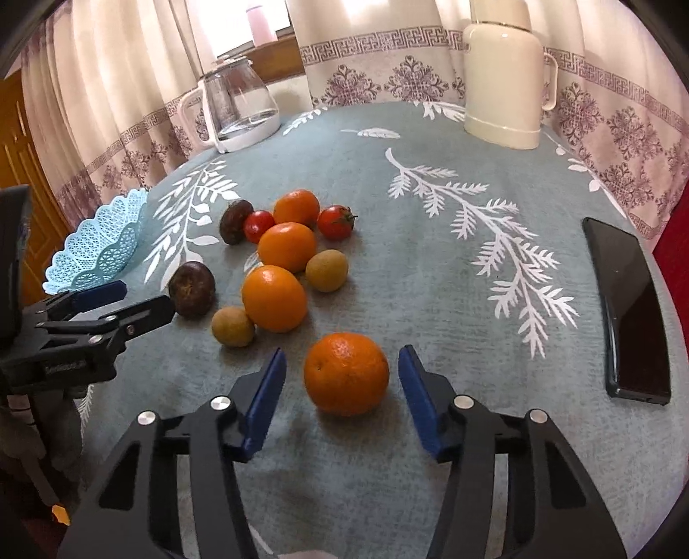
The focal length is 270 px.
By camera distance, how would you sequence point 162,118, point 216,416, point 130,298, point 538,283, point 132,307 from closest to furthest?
point 216,416
point 132,307
point 538,283
point 130,298
point 162,118

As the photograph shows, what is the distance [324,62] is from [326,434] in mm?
650

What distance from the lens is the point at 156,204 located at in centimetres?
36.0

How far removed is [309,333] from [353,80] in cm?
60.2

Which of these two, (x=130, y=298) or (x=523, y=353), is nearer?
(x=523, y=353)

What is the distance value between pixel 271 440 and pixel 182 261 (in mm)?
205

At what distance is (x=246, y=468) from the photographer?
0.336ft

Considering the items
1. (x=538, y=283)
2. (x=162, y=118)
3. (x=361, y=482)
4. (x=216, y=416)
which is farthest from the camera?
(x=162, y=118)

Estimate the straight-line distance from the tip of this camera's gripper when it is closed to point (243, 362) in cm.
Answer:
6.4

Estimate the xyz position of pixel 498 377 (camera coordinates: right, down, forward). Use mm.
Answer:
(80, 48, 113)

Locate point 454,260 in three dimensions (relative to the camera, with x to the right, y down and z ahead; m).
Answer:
(0.076, -0.015, 0.168)

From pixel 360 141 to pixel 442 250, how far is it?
0.233 m

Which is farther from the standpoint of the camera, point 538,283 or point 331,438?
point 538,283

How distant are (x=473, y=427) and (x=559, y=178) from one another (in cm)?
30.7

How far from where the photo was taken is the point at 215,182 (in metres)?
0.349

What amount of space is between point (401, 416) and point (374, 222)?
149 millimetres

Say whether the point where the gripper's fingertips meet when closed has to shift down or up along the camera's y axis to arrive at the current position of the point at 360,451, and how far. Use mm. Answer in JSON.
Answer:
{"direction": "down", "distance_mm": 41}

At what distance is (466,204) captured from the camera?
0.204m

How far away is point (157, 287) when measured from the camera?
216 millimetres

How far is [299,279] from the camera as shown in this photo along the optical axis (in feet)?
0.606

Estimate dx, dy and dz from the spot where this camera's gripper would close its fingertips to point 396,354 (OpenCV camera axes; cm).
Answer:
(2.8, 0.2, 0.6)

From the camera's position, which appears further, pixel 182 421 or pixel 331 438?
pixel 331 438

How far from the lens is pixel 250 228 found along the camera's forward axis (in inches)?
8.35

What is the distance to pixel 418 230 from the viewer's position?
0.193m

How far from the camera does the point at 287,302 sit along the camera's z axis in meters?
0.142

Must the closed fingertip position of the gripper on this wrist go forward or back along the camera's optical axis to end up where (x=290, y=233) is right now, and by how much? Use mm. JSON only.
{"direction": "forward", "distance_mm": 46}

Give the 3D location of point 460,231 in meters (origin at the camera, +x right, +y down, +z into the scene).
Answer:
(0.089, -0.039, 0.184)
